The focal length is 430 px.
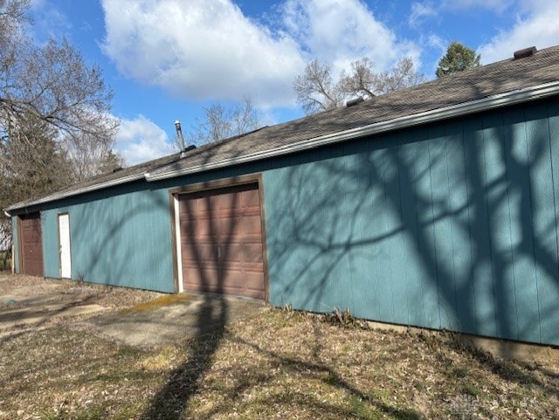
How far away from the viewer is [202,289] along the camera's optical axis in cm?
923

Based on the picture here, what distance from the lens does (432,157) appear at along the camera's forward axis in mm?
5402

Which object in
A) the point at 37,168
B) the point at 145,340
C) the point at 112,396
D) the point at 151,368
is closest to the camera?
the point at 112,396

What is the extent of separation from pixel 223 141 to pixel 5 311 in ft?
22.5

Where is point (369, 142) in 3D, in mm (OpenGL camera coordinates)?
(1261, 947, -6090)

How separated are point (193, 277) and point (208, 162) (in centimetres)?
260

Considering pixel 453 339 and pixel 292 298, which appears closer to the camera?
pixel 453 339

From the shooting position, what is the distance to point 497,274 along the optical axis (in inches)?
191

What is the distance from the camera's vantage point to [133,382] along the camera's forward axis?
4543 millimetres

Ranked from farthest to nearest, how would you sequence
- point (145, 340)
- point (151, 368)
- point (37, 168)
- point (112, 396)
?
point (37, 168) > point (145, 340) > point (151, 368) > point (112, 396)

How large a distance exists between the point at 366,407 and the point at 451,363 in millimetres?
1468

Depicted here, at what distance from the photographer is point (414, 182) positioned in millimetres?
5562

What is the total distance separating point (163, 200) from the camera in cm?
992

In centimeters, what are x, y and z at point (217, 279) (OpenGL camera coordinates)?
(-128, -143, -888)

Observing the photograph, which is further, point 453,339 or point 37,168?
point 37,168

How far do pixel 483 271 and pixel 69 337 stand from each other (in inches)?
235

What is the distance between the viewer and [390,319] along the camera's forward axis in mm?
5844

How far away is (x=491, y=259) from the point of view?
16.1ft

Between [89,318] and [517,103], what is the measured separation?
7.63 metres

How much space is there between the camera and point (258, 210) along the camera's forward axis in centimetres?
790

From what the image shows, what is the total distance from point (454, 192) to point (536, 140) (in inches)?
40.1

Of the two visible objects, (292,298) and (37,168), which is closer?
(292,298)

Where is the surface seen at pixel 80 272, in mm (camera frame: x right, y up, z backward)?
(-5970, -1889, -12992)
